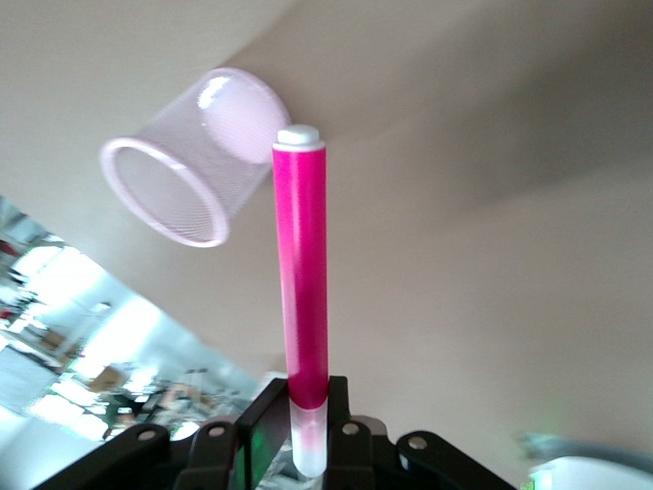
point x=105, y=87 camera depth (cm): 33.5
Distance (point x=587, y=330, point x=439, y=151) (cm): 20.9
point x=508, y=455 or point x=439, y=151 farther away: point x=508, y=455
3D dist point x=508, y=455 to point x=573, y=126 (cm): 62.2
